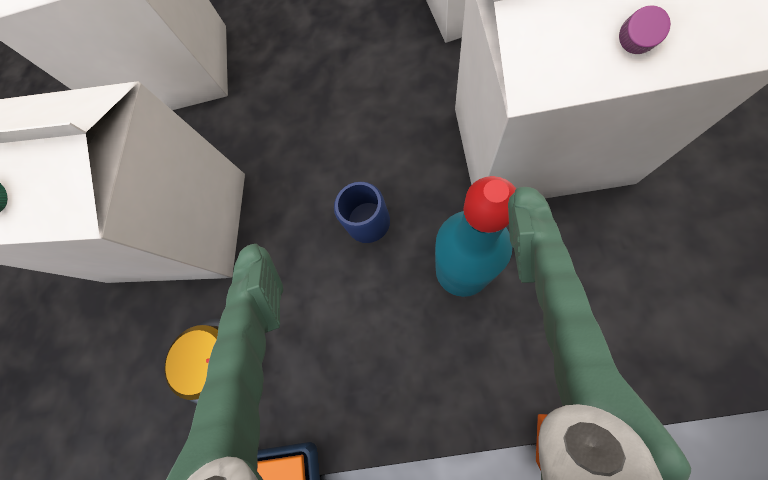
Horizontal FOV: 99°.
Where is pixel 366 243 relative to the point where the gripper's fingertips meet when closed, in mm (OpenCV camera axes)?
(-28, 4, 312)

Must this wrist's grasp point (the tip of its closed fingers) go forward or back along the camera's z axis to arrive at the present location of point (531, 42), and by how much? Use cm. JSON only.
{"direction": "forward", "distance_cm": 9.6}

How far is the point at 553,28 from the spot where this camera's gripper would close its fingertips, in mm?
242

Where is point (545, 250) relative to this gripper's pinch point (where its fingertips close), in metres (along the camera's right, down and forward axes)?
(0.057, 0.002, -0.056)

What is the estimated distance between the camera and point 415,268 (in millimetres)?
468

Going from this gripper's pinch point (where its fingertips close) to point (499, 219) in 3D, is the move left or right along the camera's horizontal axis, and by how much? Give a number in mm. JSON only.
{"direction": "right", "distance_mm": 75}

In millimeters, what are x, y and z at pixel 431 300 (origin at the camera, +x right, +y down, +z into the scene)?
(65, 83, 452)

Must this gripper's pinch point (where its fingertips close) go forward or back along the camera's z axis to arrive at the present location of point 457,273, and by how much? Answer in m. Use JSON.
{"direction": "forward", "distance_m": 0.147}

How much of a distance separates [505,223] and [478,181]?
0.034 metres

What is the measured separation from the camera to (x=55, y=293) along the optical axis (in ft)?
1.776

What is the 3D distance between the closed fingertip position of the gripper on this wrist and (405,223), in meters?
0.315

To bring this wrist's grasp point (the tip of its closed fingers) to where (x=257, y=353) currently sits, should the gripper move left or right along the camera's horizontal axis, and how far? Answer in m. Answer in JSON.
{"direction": "left", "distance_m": 0.051}

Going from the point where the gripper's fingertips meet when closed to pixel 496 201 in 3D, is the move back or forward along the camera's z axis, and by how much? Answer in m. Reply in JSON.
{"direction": "forward", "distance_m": 0.034}

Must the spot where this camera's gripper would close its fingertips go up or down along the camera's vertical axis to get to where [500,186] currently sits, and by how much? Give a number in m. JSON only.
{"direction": "up", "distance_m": 0.036}

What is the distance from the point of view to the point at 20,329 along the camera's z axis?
0.531 m

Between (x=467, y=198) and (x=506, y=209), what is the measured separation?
27mm

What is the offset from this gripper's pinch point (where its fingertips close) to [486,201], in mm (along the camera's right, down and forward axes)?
(64, -26, 37)

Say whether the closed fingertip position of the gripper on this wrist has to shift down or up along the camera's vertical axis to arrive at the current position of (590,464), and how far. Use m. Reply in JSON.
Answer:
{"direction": "down", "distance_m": 0.038}

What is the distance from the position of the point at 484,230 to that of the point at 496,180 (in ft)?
0.126

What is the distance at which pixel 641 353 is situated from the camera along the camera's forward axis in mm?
399
